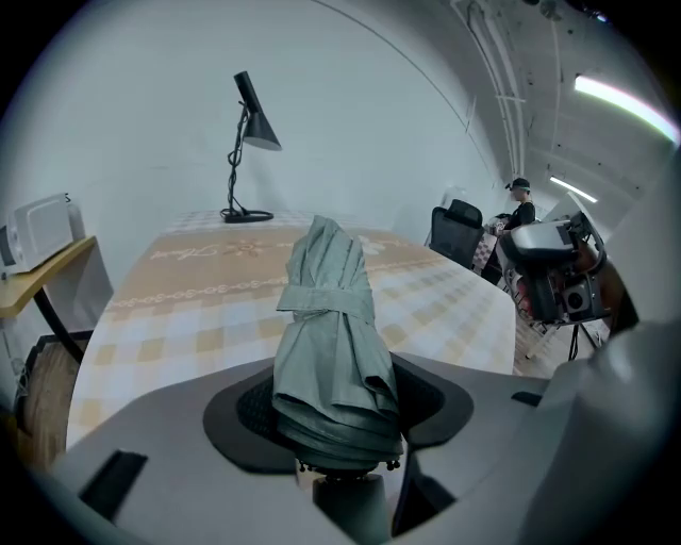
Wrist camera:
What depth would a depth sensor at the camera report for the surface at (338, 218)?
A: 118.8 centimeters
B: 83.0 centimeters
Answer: B
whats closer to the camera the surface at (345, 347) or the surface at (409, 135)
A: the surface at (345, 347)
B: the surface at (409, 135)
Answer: A
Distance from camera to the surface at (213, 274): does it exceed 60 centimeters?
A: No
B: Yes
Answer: A
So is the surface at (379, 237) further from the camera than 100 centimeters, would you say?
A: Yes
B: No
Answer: B
